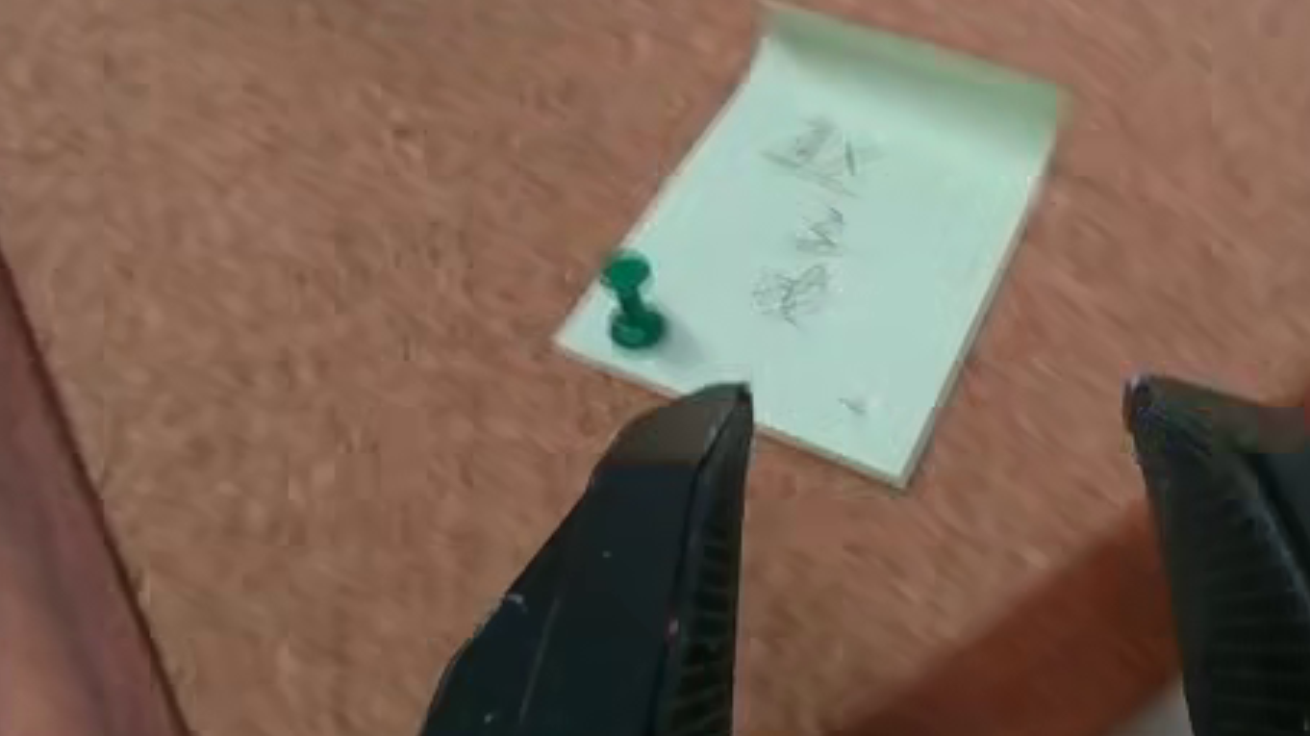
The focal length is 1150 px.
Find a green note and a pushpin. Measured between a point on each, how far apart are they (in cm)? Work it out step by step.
Green note: at (826, 243), depth ~ 16.8 cm
Pushpin: at (642, 327), depth ~ 15.3 cm
Difference in the image plane ~ 2.7 cm
Depth difference = 16.8 - 15.3 = 1.5 cm
Straight-line distance = sqrt(difference in the image plane**2 + depth difference**2) = sqrt(2.7**2 + 1.5**2) = 3.1 cm
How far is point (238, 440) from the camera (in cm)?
14.1
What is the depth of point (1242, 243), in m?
0.174
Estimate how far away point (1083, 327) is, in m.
0.162
